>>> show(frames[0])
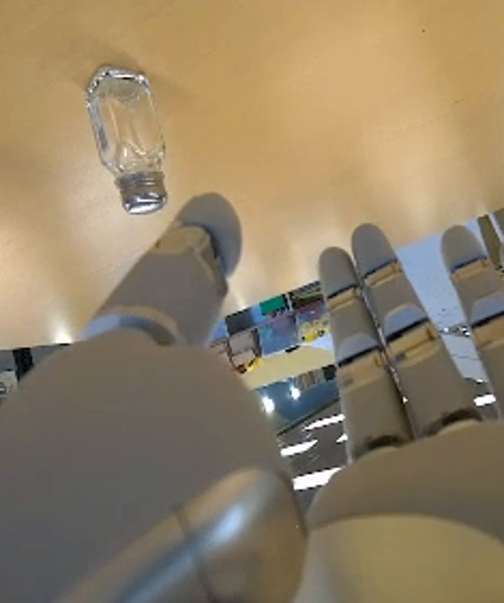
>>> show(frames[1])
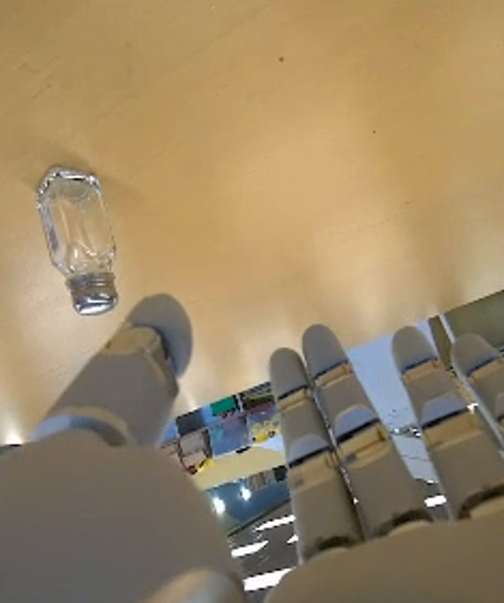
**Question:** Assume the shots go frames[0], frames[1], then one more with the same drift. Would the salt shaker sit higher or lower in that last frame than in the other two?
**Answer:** lower

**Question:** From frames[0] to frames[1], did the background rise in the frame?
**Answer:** no

